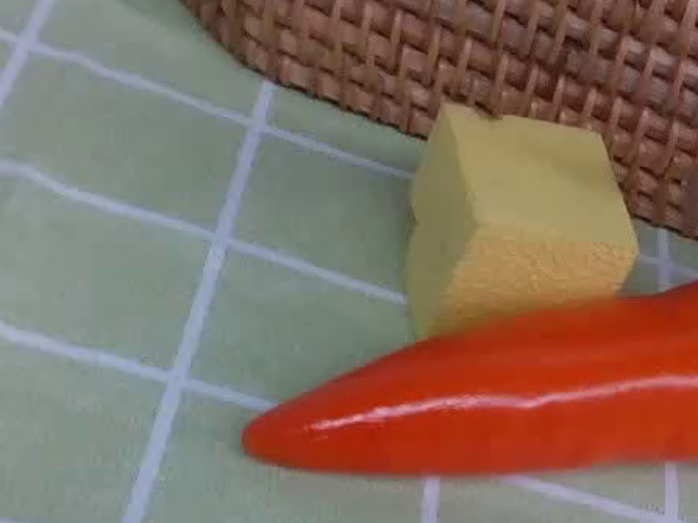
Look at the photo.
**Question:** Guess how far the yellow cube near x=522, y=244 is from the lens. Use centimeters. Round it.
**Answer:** Looks like 26 cm.

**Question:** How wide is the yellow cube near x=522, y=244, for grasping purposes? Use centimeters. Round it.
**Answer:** 4 cm wide.

